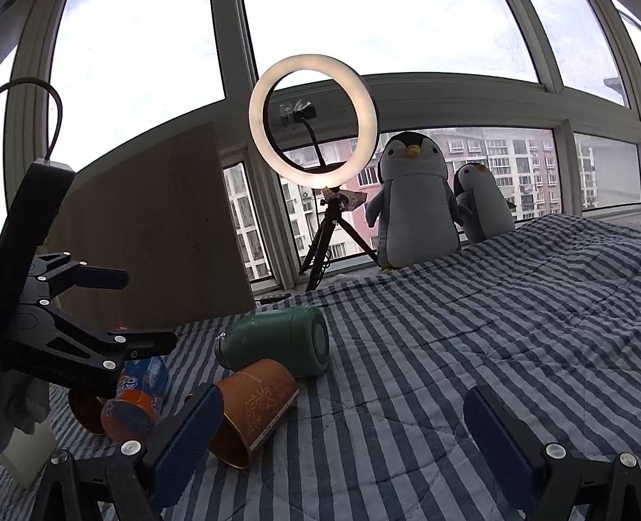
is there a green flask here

Yes

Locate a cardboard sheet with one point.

[158, 236]

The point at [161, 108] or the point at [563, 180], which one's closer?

The point at [161, 108]

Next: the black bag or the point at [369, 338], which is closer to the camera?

No black bag in view, so I can't say.

